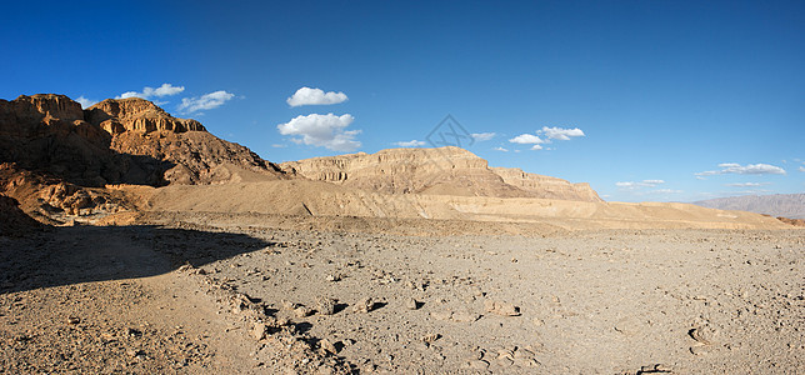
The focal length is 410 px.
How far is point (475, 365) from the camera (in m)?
5.426
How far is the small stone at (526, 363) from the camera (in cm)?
555.1
